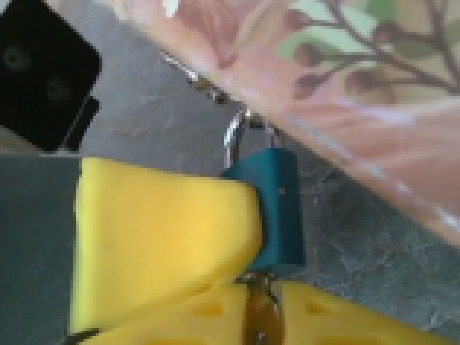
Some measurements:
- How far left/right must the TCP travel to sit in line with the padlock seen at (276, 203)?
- Right 0.2 centimetres.
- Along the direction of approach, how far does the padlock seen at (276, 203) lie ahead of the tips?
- Roughly 1.4 centimetres.
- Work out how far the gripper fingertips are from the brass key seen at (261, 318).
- Roughly 0.7 centimetres.
